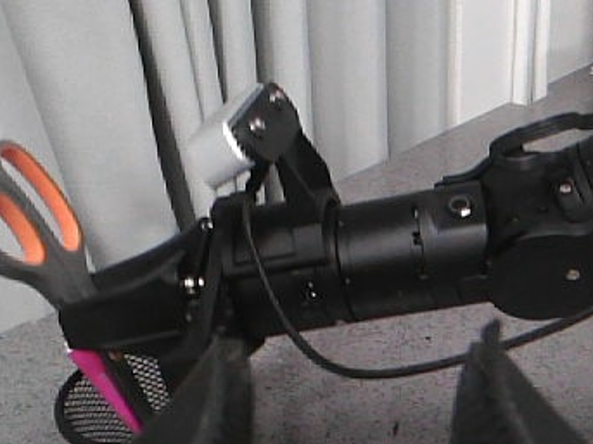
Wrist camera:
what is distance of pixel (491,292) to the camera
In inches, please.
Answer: 14.5 in
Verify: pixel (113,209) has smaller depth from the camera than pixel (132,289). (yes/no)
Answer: no
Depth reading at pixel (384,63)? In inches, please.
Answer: 35.8 in
